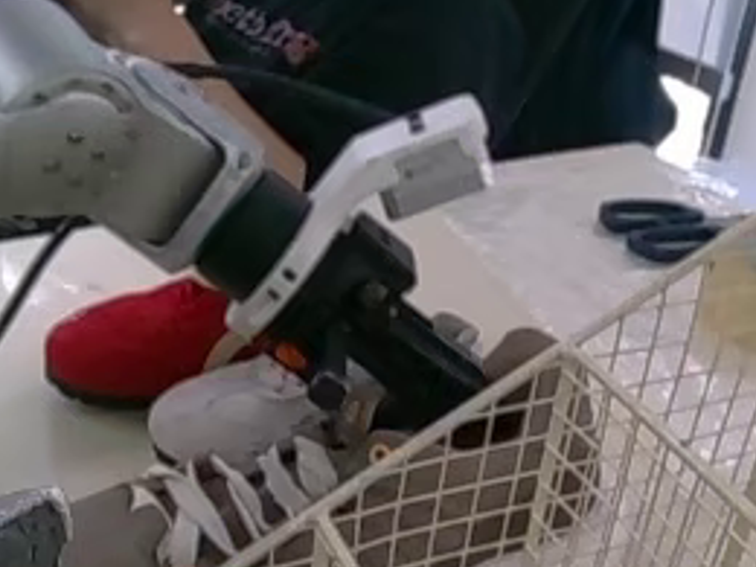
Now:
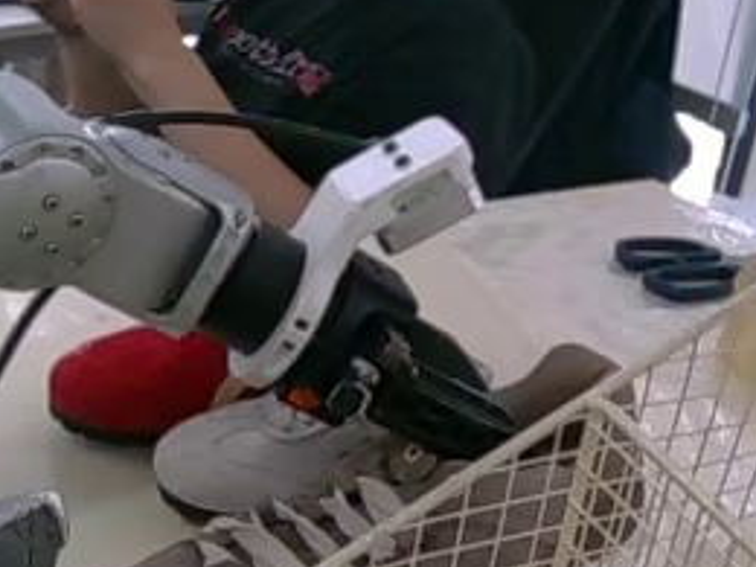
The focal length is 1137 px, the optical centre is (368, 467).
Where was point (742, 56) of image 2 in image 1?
[725, 19]
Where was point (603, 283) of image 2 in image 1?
[587, 245]
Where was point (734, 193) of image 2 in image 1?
[717, 155]
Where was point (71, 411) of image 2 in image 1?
[66, 377]
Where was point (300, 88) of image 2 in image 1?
[288, 58]
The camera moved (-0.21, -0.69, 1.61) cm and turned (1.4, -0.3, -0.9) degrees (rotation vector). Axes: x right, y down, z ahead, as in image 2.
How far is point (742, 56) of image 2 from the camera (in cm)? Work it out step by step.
Match in image 1: (725, 19)
Lens distortion: small
Corrected for the turn = (725, 19) rotated by (-1.4, 0.3, 0.9) degrees = (735, 56)
Disparity in x = 735 − 742 = -7 px, too small to triangulate
Depth by eye ≈ 109.1 cm
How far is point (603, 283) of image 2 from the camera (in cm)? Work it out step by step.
Match in image 1: (587, 245)
Lens distortion: small
Corrected for the turn = (587, 245) rotated by (-1.4, 0.3, 0.9) degrees = (595, 277)
Disparity in x = 595 − 603 = -8 px, too small to triangulate
Depth by eye ≈ 75.2 cm
